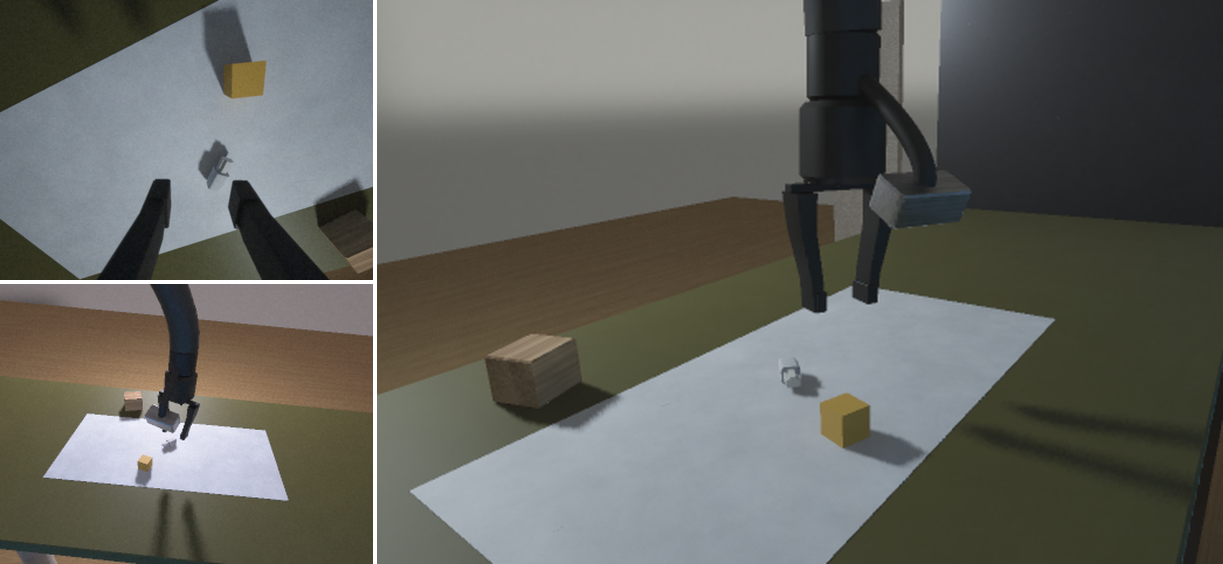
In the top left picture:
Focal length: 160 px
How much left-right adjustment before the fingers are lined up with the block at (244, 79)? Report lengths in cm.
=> 3.3 cm right or so.
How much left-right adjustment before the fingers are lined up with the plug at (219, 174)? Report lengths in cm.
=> 2.5 cm right or so.
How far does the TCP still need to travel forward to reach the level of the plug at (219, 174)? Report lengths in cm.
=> 5.6 cm along the approach axis.
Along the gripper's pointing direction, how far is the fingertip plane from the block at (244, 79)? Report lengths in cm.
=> 4.8 cm in the pointing direction.
